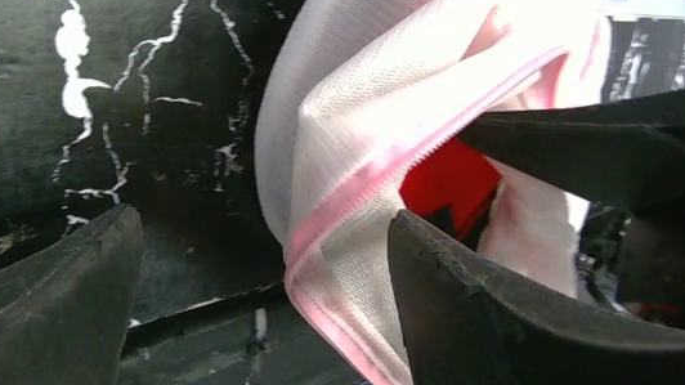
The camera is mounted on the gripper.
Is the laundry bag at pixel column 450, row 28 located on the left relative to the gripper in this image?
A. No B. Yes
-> A
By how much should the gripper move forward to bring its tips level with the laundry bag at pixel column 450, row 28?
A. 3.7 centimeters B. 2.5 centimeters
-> B
